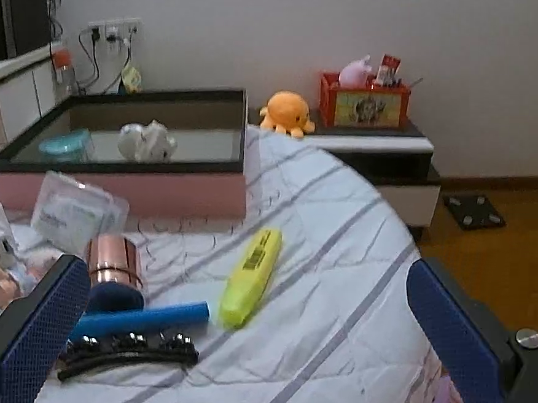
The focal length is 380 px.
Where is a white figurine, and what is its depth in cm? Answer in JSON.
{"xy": [139, 143], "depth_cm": 41.8}
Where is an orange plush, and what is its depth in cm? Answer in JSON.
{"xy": [285, 112], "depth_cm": 127.7}
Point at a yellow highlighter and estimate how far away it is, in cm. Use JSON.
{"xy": [248, 281], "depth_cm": 25.6}
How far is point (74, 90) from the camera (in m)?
1.47
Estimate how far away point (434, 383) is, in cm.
19.1
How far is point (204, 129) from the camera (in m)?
0.55
